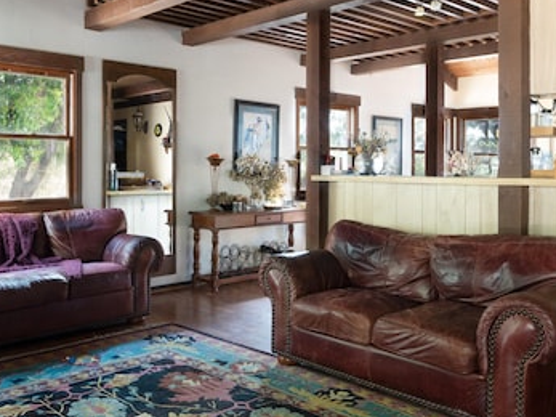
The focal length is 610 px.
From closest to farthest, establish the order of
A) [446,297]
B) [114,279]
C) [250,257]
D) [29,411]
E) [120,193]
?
[29,411]
[446,297]
[114,279]
[120,193]
[250,257]

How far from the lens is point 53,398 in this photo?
3.33 m

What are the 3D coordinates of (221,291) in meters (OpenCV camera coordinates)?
(-0.59, 0.86, 6.34)

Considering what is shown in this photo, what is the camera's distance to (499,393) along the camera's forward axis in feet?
9.70

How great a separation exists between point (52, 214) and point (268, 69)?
3.38 meters

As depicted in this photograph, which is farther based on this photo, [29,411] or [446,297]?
[446,297]

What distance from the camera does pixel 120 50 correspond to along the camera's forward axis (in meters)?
5.93

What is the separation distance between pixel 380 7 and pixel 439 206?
2.52 metres

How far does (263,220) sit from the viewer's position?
6726 mm

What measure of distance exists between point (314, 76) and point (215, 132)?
6.27 feet

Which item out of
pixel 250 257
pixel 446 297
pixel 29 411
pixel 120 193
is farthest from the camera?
pixel 250 257

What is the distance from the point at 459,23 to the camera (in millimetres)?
6667

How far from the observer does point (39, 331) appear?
4.31 meters

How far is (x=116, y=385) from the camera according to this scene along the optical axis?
3.54 meters

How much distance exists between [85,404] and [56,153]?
296 centimetres

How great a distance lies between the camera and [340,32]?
7.07m

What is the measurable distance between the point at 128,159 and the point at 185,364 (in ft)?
17.5

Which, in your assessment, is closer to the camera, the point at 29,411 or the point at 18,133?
the point at 29,411

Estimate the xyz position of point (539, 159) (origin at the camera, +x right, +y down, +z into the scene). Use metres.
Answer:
(2.10, -0.40, 5.03)

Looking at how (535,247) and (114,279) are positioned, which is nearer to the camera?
(535,247)

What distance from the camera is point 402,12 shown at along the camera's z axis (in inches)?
243

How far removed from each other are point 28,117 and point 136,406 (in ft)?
10.4

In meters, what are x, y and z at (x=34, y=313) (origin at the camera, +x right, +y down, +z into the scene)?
(-1.74, 0.75, 4.28)
